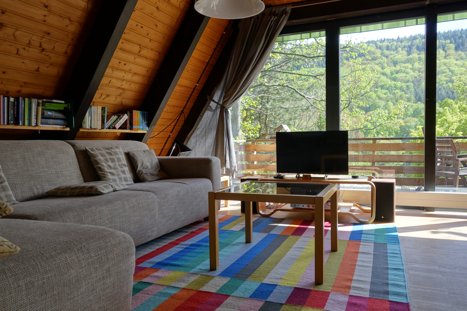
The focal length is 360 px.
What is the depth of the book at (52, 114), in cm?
275.5
